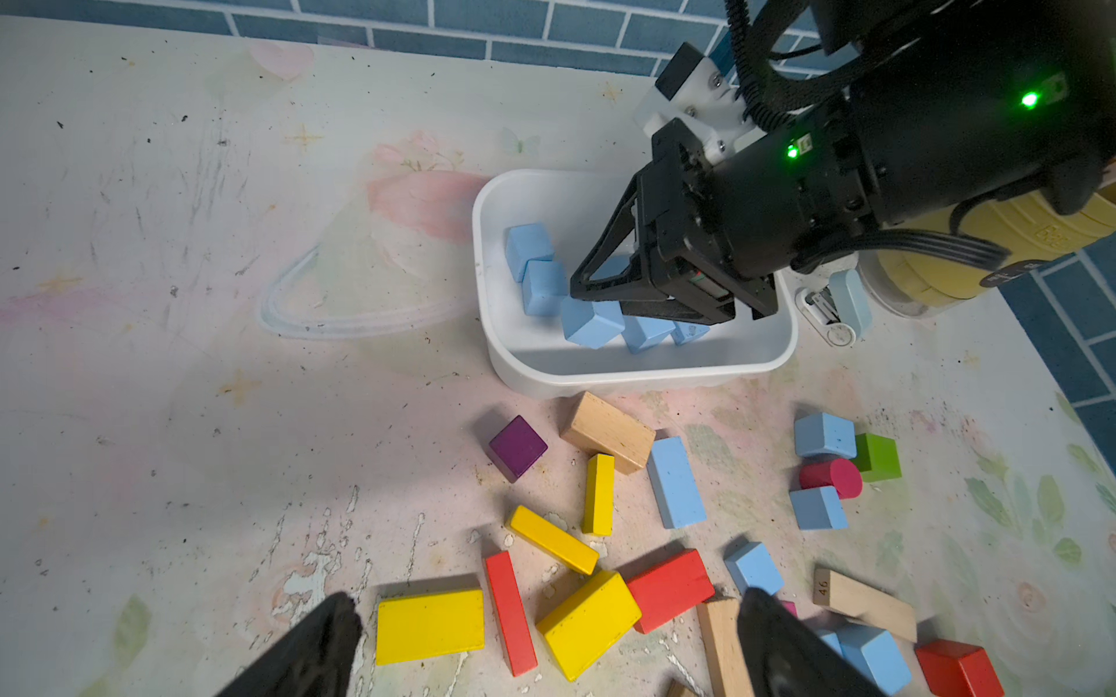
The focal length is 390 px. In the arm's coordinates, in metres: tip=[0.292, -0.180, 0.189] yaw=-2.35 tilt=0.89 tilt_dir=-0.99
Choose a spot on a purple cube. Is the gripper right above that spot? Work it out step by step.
Purple cube: at (517, 445)
Where the gripper would land: (482, 567)
Offset right in the picture: about 0.019 m
Offset up in the picture: about 0.069 m
Picture right, in the arm's axes = (cos(yaw), sin(yaw)) = (cos(-2.35), sin(-2.35)) = (-0.703, -0.711)
Picture up, in the arm's axes = (-sin(yaw), cos(yaw)) = (0.711, -0.703)
Move = offset right * picture right + offset up * picture up = 0.019 * (-0.703, -0.711) + 0.069 * (0.711, -0.703) = (0.036, -0.062) m
Goal = tip + move = (0.292, -0.180) + (0.036, -0.062) = (0.328, -0.242) m
Length of the move = sqrt(0.036^2 + (-0.062)^2) = 0.072 m
Lined up (within 0.02 m)? 0.072 >= 0.02, so no
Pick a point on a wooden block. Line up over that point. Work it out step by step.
Wooden block: at (606, 431)
Where the gripper would land: (482, 567)
Offset right in the picture: about 0.082 m
Offset up in the picture: about 0.081 m
Picture right, in the arm's axes = (cos(yaw), sin(yaw)) = (cos(-2.35), sin(-2.35)) = (-0.703, -0.711)
Picture up, in the arm's axes = (-sin(yaw), cos(yaw)) = (0.711, -0.703)
Move = offset right * picture right + offset up * picture up = 0.082 * (-0.703, -0.711) + 0.081 * (0.711, -0.703) = (0.000, -0.115) m
Goal = tip + move = (0.292, -0.180) + (0.000, -0.115) = (0.292, -0.295) m
Length of the move = sqrt(0.000^2 + (-0.115)^2) = 0.115 m
Lined up before moving (within 0.02 m)? 0.115 >= 0.02, so no
